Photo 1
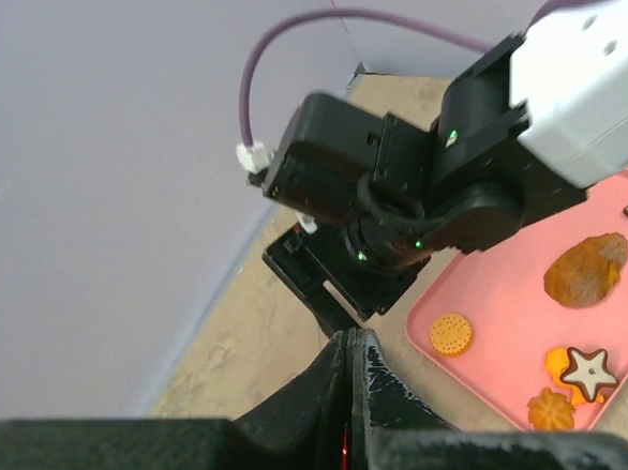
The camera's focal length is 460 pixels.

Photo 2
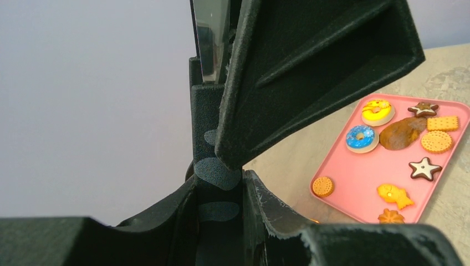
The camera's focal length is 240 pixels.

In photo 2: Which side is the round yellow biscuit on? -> right
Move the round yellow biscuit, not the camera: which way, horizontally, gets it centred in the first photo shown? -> left
